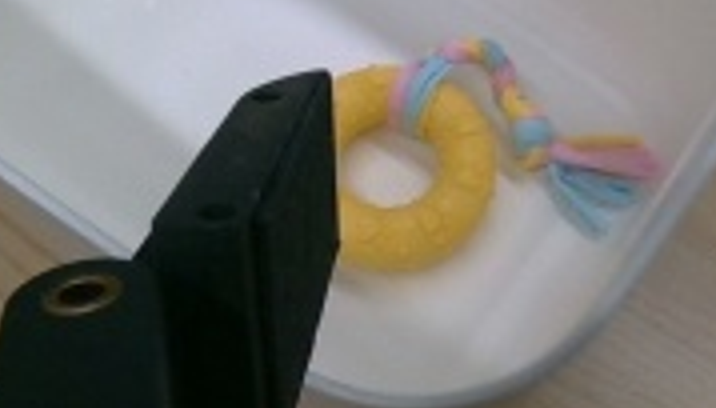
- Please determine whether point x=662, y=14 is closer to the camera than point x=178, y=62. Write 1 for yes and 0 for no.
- 1
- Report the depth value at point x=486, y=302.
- 0.279 metres
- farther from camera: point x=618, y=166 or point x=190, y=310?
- point x=618, y=166
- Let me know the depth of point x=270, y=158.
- 0.084 metres
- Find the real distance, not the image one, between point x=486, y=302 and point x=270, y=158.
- 0.204 metres
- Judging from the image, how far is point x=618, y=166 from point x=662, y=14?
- 0.054 metres
